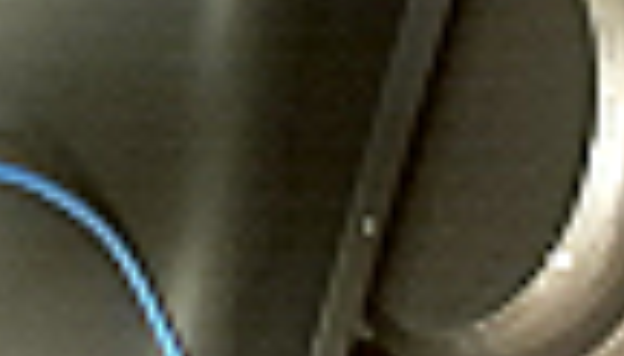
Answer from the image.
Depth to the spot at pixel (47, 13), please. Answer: 17.9 centimetres
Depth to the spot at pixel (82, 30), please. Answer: 18.4 centimetres
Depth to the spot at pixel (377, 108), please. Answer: 18.6 centimetres
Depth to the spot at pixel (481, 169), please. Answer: 17.9 centimetres
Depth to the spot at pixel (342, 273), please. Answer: 19.6 centimetres
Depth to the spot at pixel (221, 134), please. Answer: 20.3 centimetres
